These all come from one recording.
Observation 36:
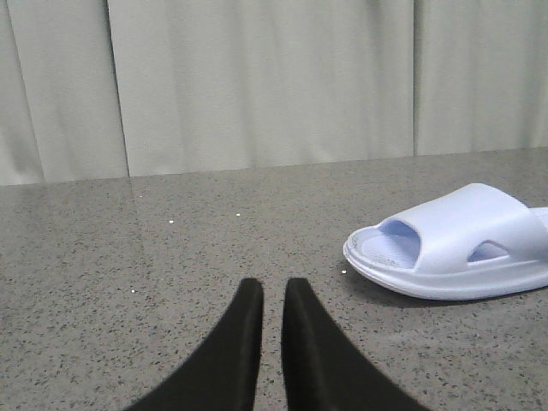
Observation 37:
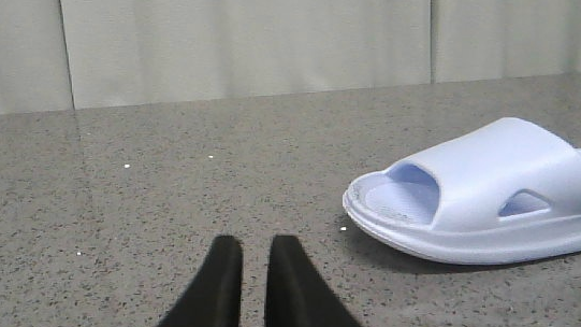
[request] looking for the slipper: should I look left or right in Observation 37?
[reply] right
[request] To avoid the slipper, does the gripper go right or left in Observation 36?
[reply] left
